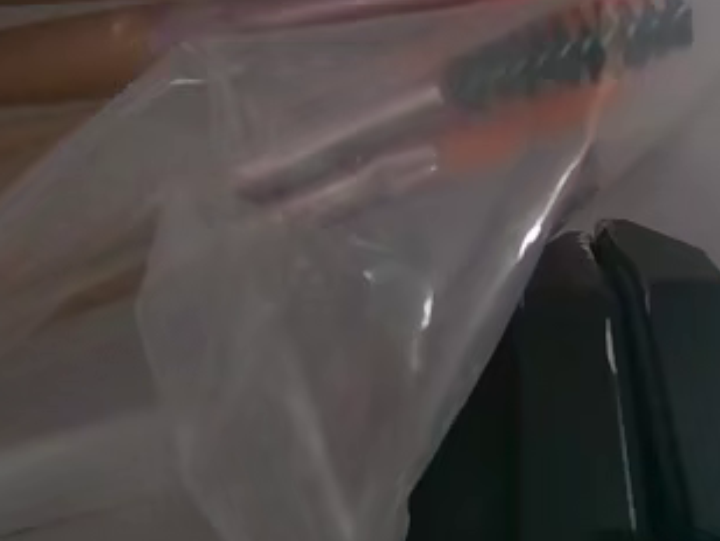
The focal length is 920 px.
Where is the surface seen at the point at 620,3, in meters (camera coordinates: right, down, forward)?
(0.031, -0.032, 0.104)

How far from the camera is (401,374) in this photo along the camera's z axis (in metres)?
0.073

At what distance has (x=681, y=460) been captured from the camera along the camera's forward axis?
59 millimetres

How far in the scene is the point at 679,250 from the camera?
75mm

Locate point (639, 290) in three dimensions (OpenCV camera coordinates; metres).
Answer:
(0.021, 0.002, 0.068)

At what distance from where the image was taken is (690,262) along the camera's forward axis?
7.3 cm

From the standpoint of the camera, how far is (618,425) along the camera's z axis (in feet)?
0.203

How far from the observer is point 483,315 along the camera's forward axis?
0.234ft

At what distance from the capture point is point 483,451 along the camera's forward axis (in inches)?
2.49

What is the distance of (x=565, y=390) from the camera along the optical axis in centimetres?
6.4

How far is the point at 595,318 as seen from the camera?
0.068 meters

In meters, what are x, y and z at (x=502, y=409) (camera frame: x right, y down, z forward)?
(0.010, 0.010, 0.065)
